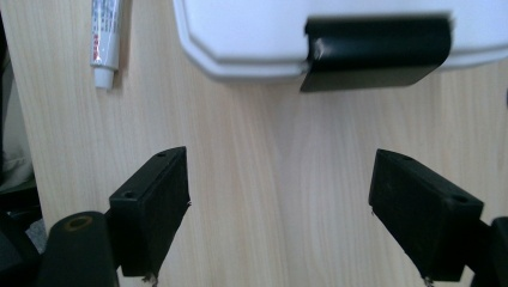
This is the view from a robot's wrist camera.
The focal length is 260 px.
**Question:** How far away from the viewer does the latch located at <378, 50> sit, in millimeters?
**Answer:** About 116 millimeters from the camera.

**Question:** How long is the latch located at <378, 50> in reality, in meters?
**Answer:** I'd guess 0.066 meters.

